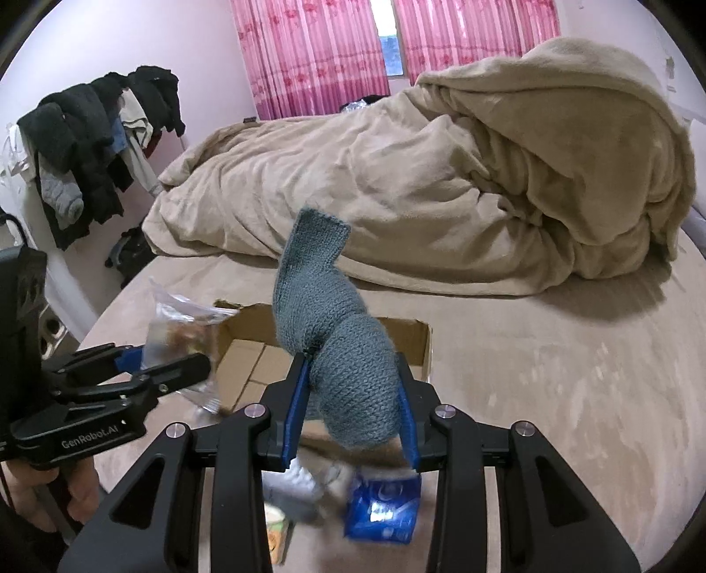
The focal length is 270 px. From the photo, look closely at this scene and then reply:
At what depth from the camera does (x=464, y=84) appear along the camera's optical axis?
25.4cm

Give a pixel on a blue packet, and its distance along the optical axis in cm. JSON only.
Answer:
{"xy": [384, 507], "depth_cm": 16.1}

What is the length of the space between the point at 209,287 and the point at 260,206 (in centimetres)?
17.5

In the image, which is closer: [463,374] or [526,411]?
[526,411]

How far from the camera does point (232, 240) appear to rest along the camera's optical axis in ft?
1.536

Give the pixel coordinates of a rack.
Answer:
[93, 145]

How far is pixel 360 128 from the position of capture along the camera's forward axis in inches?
19.13

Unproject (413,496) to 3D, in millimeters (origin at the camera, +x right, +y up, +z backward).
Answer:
(51, -164, -164)

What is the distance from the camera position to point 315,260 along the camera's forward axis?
5.32 inches

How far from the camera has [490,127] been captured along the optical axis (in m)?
0.278

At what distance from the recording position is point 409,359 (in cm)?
27.4

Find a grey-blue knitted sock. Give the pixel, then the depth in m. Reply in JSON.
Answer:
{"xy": [344, 352], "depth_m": 0.101}

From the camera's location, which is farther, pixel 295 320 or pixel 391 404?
pixel 295 320

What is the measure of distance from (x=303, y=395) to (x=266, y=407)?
2.1 cm

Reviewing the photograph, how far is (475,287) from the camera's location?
1.132ft

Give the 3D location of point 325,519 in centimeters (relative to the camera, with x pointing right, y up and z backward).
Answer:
(-2.0, -20.0, -17.3)

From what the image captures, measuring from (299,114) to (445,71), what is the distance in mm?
2518

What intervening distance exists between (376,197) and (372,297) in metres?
0.135

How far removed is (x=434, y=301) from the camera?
355 millimetres

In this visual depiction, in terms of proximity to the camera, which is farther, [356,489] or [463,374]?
[463,374]
